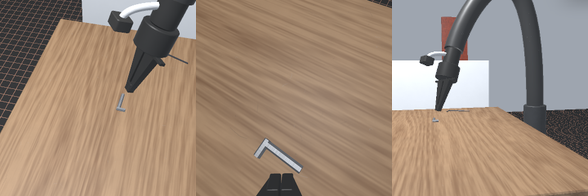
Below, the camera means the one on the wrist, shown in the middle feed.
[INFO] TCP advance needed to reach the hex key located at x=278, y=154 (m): 0.030
